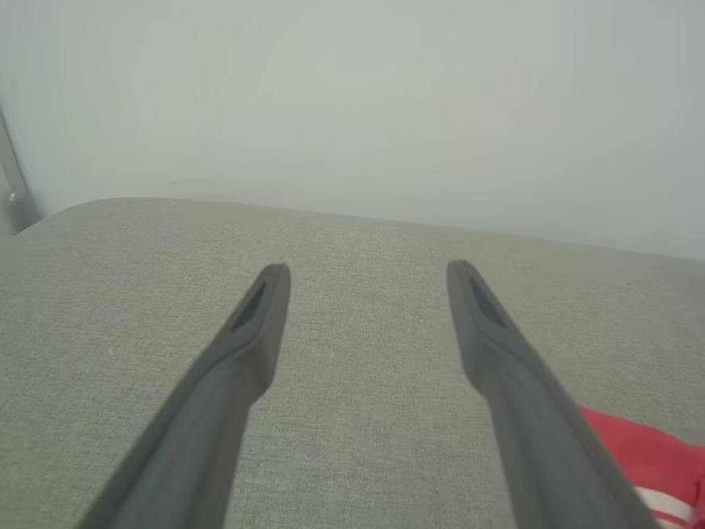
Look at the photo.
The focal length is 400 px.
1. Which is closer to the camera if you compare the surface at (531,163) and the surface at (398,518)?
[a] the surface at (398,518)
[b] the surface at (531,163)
[a]
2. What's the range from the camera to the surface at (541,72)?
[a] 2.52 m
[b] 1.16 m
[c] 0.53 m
[c]
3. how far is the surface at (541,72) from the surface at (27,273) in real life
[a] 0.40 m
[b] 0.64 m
[b]
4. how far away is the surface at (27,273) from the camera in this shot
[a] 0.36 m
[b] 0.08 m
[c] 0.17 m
[a]
